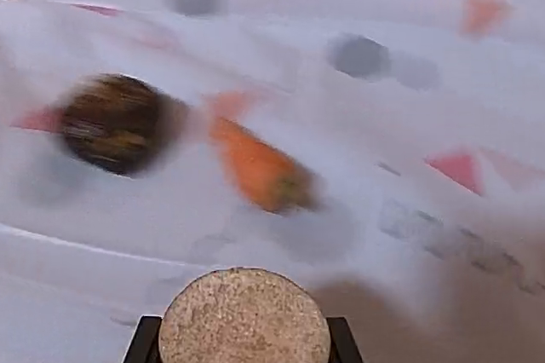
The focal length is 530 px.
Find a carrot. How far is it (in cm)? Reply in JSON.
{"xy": [274, 182], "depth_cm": 18.0}
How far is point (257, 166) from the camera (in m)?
0.186
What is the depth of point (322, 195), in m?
0.194
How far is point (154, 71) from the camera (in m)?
0.253
